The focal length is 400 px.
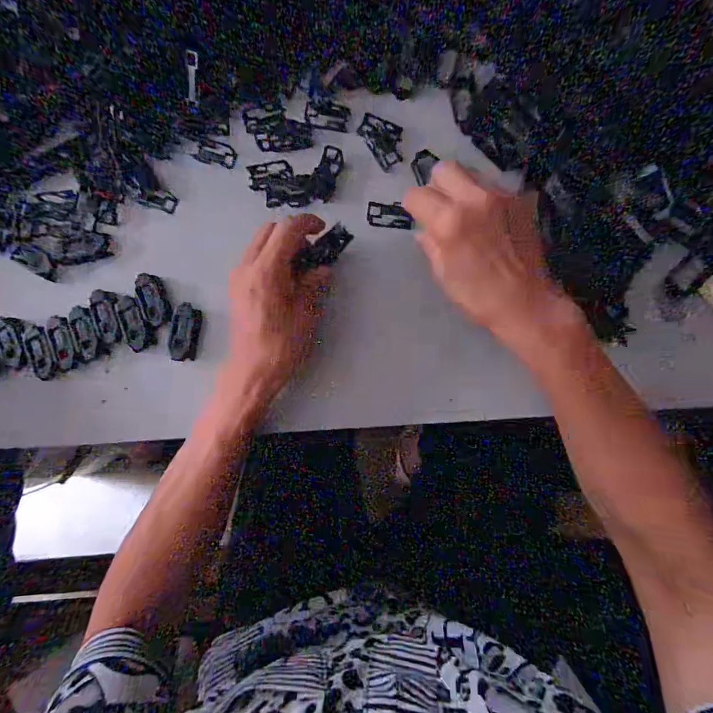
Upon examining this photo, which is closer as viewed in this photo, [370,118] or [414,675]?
[414,675]

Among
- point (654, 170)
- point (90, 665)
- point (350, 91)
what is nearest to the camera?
point (90, 665)

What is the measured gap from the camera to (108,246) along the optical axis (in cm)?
38.3

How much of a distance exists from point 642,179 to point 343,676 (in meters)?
0.428

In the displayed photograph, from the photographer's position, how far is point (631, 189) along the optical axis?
334mm

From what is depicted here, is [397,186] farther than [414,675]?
Yes

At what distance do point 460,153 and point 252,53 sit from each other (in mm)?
206

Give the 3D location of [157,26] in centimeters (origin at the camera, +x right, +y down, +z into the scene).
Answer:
(-17.4, -28.8, 35.1)

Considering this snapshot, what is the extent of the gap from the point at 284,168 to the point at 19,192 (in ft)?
0.833

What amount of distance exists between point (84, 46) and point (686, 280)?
549mm

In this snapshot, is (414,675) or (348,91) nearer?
(414,675)

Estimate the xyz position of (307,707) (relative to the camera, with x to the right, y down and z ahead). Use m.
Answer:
(-0.027, 0.196, 0.225)

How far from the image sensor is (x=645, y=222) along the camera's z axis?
333 mm

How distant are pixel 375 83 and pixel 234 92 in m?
0.130

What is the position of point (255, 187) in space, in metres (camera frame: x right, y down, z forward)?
(-0.094, -0.157, 0.373)

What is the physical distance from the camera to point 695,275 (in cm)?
33.1

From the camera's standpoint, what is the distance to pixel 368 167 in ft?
1.197

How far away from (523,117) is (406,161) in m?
0.105

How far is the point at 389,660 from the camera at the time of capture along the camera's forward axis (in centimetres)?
26.6

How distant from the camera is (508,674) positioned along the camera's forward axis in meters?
0.284

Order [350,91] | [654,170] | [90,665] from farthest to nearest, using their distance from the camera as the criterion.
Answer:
[350,91], [654,170], [90,665]

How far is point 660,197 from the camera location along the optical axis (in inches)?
12.89

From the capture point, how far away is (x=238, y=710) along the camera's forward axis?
0.757 feet
